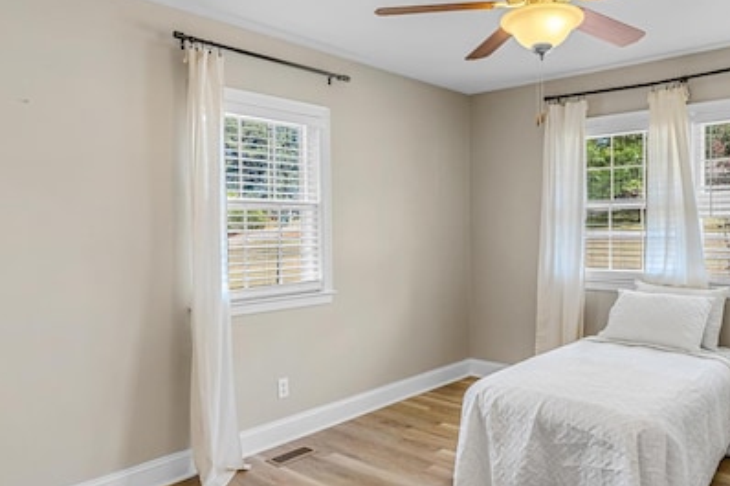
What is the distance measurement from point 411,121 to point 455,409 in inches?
89.6

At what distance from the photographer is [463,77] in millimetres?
4604

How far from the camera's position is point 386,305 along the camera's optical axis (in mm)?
4529

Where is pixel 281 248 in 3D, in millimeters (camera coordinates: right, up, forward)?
(-525, -34, 3877)

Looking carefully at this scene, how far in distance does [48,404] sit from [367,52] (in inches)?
109

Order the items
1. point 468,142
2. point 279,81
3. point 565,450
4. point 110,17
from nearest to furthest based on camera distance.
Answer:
point 565,450
point 110,17
point 279,81
point 468,142

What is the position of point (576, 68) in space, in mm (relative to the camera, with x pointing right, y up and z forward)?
(1633, 1340, 4287)

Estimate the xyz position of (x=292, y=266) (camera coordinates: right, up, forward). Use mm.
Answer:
(-463, -157, 3948)

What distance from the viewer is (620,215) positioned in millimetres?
4224

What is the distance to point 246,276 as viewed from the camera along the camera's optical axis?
3.68 meters

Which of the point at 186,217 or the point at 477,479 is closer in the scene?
the point at 477,479

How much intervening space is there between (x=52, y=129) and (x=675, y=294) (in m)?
3.70

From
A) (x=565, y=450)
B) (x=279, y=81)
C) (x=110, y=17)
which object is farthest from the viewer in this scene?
(x=279, y=81)

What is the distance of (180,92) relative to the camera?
333 centimetres

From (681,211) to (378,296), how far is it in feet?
7.41

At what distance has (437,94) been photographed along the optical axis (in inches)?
192

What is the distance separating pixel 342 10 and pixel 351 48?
703 millimetres

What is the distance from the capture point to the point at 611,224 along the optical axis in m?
4.28

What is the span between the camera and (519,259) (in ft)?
15.9

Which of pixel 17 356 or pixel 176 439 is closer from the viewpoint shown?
pixel 17 356

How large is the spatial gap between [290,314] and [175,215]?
1.01m

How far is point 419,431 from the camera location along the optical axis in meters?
3.89

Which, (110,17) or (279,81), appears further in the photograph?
(279,81)
